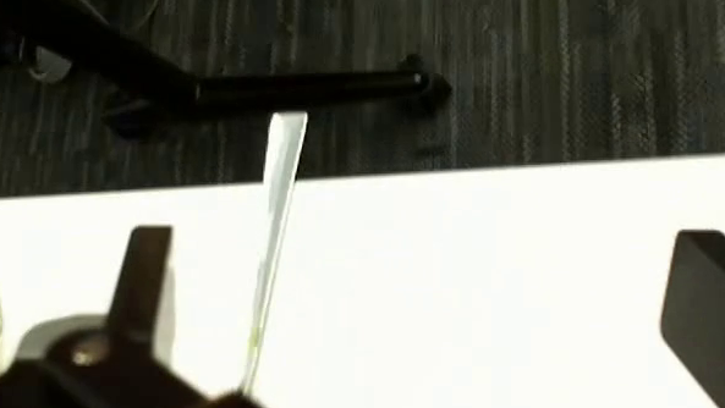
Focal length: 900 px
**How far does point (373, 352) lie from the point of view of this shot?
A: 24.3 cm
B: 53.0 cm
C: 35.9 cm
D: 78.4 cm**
C

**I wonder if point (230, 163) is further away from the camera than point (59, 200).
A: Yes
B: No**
A

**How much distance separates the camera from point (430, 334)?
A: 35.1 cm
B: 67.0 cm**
A

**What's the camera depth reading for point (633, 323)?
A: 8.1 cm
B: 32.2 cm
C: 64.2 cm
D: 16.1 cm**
B

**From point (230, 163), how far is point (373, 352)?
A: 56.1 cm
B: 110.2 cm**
B

